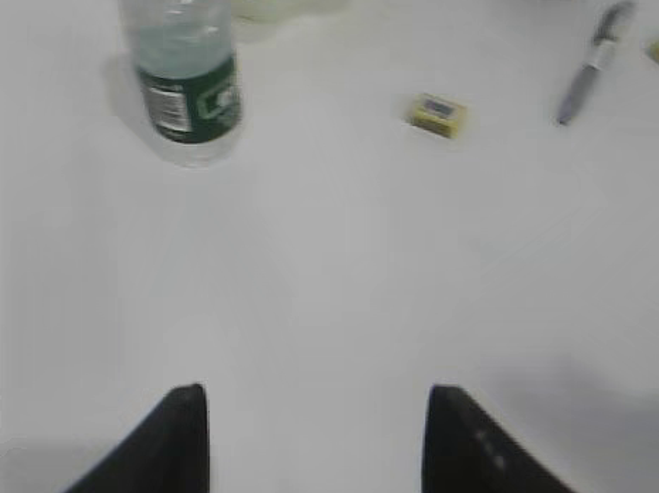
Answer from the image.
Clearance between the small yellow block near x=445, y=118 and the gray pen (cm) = 6.0 centimeters
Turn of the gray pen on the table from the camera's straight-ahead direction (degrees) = 27°
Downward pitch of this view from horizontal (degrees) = 56°
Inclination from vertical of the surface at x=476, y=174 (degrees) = 90°
